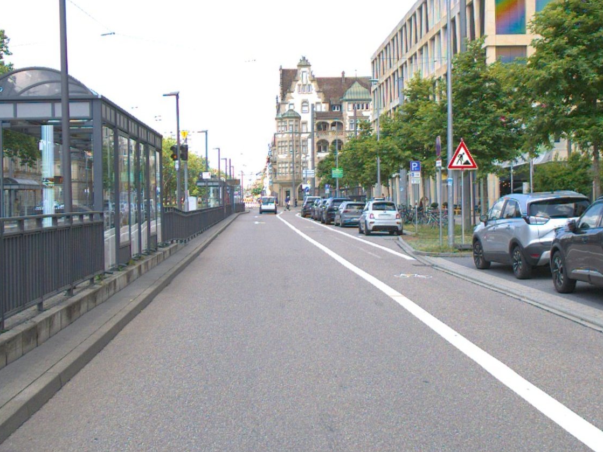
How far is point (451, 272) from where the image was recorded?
1946 cm

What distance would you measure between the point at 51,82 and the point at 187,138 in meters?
18.2

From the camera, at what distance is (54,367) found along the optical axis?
7.31 metres

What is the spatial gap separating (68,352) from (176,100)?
20579 mm

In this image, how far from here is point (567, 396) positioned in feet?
23.4

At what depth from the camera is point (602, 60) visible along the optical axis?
22737 mm

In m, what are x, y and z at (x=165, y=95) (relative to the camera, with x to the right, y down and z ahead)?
(-4.40, -4.02, 27.84)

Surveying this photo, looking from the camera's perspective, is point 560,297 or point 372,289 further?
point 372,289

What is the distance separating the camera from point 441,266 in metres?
21.2

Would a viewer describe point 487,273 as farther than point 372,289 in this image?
Yes

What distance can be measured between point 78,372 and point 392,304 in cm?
638

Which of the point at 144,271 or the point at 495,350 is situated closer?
the point at 495,350

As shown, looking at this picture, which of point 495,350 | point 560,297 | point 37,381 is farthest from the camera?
point 560,297

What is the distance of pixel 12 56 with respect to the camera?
253 feet

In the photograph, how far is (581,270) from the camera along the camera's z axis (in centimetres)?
1353

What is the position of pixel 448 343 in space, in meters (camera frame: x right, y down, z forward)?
(1.60, 1.22, 9.60)

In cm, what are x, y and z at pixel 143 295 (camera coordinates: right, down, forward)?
(-232, 97, 1277)

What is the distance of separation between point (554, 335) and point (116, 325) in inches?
201

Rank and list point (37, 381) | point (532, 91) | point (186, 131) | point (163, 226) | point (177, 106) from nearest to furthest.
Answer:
point (37, 381), point (163, 226), point (532, 91), point (177, 106), point (186, 131)

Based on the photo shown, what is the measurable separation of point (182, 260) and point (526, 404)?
1404 centimetres

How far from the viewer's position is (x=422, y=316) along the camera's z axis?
1170 cm

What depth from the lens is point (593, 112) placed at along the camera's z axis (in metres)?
24.3

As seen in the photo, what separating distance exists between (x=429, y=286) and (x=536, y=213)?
8.43 feet
